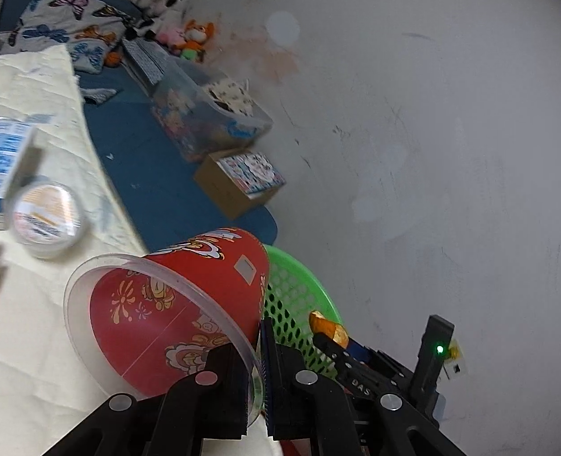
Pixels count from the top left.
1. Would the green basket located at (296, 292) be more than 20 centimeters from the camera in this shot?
yes
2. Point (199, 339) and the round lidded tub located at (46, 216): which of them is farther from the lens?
the round lidded tub located at (46, 216)
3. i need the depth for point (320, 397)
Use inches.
2.6 inches
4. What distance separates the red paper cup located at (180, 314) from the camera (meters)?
0.122 meters
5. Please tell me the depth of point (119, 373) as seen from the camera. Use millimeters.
105 millimeters
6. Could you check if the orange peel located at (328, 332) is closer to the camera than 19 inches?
yes
